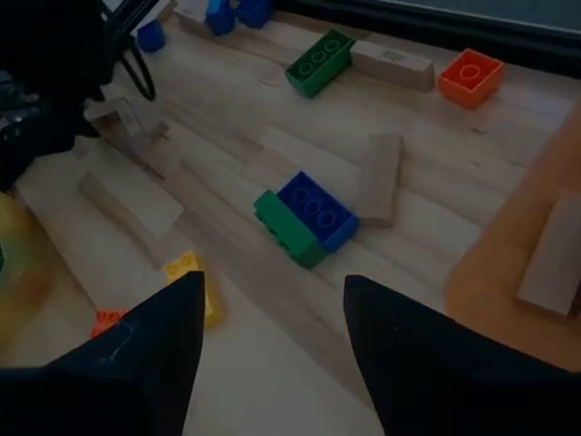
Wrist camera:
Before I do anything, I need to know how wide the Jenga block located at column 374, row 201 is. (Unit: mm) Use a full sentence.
The width across the Jenga block located at column 374, row 201 works out to 27 millimeters.

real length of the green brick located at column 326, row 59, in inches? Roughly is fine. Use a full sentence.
The estimated length of the green brick located at column 326, row 59 is 3 inches.

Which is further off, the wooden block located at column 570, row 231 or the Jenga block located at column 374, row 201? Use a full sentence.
Between the wooden block located at column 570, row 231 and the Jenga block located at column 374, row 201, the one lying at greater depth is the Jenga block.

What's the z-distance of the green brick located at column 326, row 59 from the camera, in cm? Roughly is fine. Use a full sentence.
The range from the camera to the green brick located at column 326, row 59 is 37 centimeters.

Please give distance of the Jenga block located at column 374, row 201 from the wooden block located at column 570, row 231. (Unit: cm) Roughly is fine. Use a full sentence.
Taking depth into account, the Jenga block located at column 374, row 201 and the wooden block located at column 570, row 231 are 12 centimeters apart.

